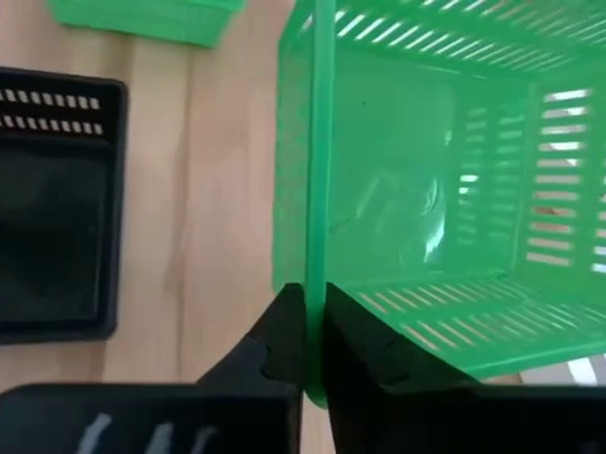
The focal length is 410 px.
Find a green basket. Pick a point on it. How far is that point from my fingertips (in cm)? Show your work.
Where the fingertips would meet: at (306, 298), depth ≈ 10.9 cm
Green basket: at (184, 20), depth ≈ 30.1 cm
Forward = object depth − fingertip depth = 30.1 − 10.9 = 19.2 cm
Right of the fingertips ≈ -7.1 cm
Down from the fingertips ≈ -17.3 cm
Distance = √(forward² + right² + down²) = √(19.2² + (-7.1)² + (-17.3)²) = 26.8 cm
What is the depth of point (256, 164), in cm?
31.8
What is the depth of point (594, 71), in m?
0.181
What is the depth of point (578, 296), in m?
0.181
